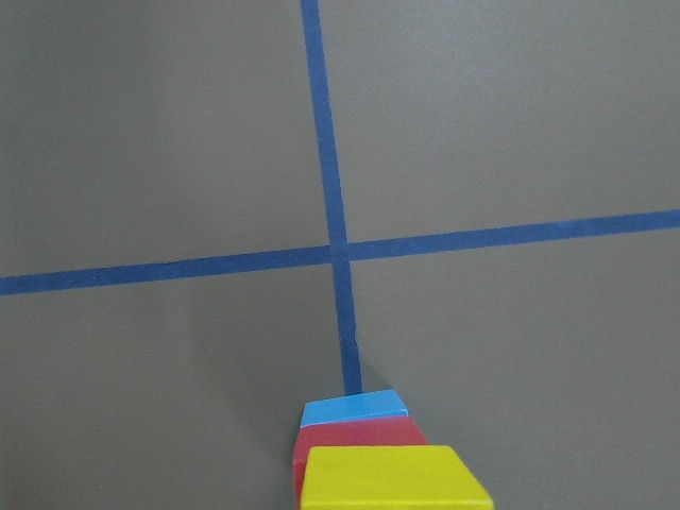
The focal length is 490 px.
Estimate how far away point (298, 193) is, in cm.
27.6
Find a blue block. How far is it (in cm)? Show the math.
Position in the image: (378, 404)
Edges: (302, 413), (402, 401)
Apparent size = sqrt((402 - 302)^2 + (413 - 401)^2) = 101 px
Actual size: about 5.0 cm
Distance from the camera = focal length * actual size / apparent size = 490 * 5.0 / 101 = 24.3 cm
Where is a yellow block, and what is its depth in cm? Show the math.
Position in the image: (345, 477)
Edges: (305, 477), (473, 477)
Apparent size = 473 - 305 = 168 px
Actual size: about 4.8 cm
Distance from the camera = focal length * actual size / apparent size = 490 * 4.8 / 168 = 14.0 cm
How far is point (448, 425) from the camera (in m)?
0.27
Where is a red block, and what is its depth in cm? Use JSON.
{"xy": [397, 430], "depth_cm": 20.4}
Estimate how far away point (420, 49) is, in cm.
28.0
